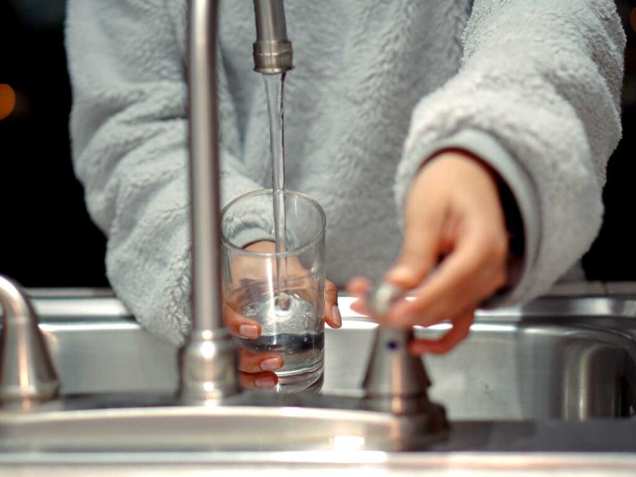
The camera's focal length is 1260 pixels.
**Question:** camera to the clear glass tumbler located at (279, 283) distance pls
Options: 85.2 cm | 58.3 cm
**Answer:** 85.2 cm

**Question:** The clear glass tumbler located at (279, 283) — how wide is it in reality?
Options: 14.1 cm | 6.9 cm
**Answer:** 6.9 cm

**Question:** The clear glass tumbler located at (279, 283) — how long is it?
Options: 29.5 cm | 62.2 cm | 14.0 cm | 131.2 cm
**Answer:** 14.0 cm

